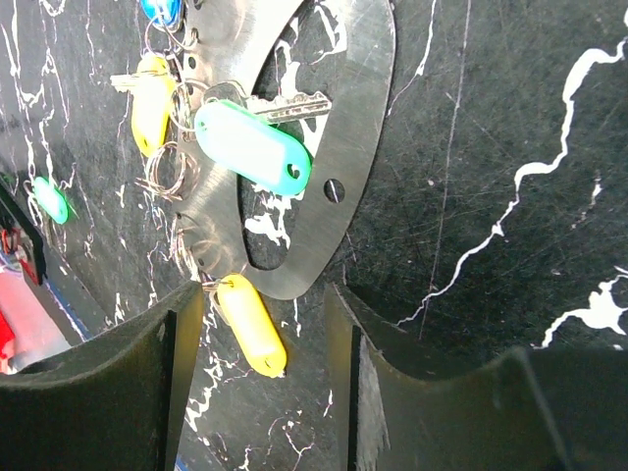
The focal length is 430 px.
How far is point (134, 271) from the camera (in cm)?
26.4
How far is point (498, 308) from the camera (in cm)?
11.3
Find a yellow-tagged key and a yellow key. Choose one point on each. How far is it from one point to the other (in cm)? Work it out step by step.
Yellow-tagged key: pixel (243, 308), depth ≈ 18.6 cm
Yellow key: pixel (151, 83), depth ≈ 17.8 cm
Gap across the image ≈ 10.3 cm
Depth gap = 18.6 - 17.8 = 0.8 cm
Distance = sqrt(gap across the image^2 + depth gap^2) = sqrt(10.3^2 + 0.8^2) = 10.3 cm
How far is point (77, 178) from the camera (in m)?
0.276
